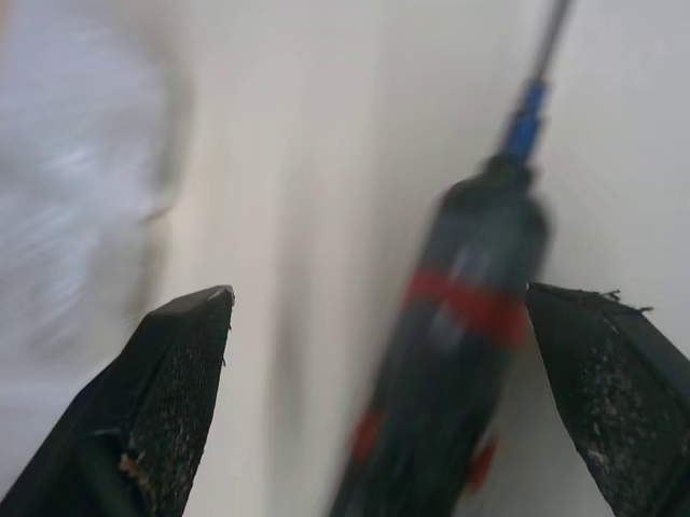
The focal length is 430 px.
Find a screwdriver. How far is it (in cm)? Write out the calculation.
Location: (458, 331)
Opposite edges: (422, 248), (525, 285)
Size in the image = sqrt((525 - 422)^2 + (285 - 248)^2) = 109 px
Actual size ≈ 2.5 cm
Distance from the camera = focal length * actual size / size in the image = 430 * 2.5 / 109 = 9.9 cm
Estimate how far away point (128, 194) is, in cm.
18.8
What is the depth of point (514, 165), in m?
0.105
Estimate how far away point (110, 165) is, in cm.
17.7
